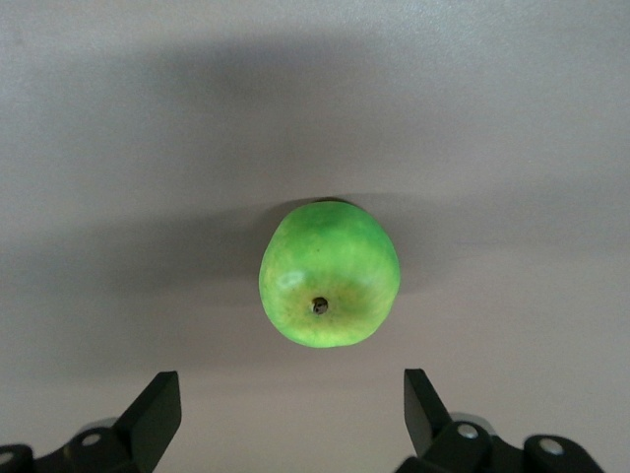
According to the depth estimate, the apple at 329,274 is 19.2 centimeters from the camera.
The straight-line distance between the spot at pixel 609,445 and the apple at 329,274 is 33.1 centimeters.
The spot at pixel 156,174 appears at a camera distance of 23.4 centimeters.
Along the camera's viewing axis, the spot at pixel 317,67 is 20.2 centimeters out.
